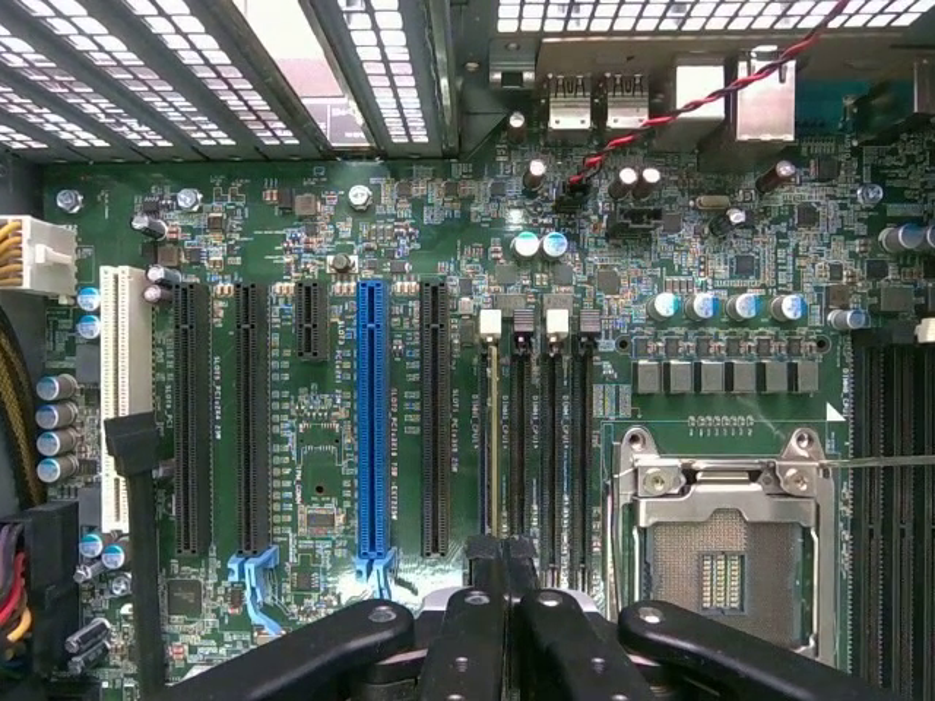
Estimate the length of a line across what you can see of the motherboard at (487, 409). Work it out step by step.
Real size ≈ 26.4 cm
Opposite edges: (79, 426), (855, 394)
Size in pixels = √((855 − 79)² + (426 − 394)²) = 777 px
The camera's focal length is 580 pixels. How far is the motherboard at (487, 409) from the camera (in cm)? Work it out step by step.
Depth = focal length × real size / size in pixels = 580 × 26.4 / 777 = 19.7 cm
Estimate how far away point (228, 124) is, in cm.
16.7
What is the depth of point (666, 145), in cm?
18.5
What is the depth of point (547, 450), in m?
0.19
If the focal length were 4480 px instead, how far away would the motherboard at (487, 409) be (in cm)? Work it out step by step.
Depth = focal length × real size / size in pixels = 4480 × 26.4 / 777 = 152.2 cm
